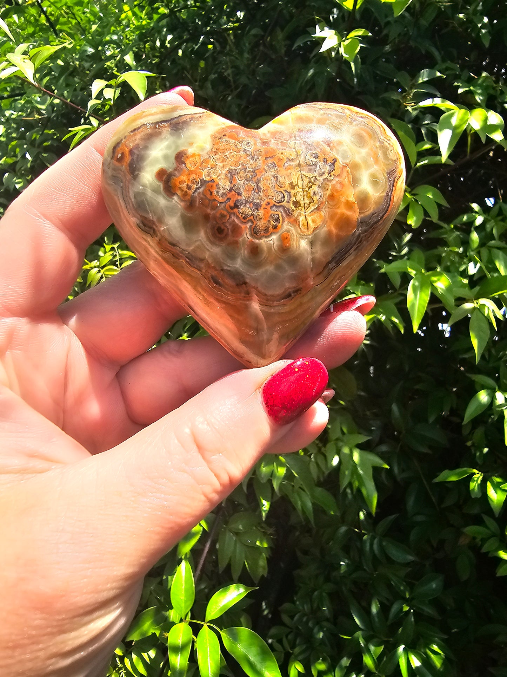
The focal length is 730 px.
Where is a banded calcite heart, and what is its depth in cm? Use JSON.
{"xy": [253, 213], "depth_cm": 21.7}
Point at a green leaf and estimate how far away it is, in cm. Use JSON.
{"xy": [418, 298], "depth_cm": 24.3}
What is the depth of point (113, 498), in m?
0.196
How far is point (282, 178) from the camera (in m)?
0.218
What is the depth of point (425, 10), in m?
0.271
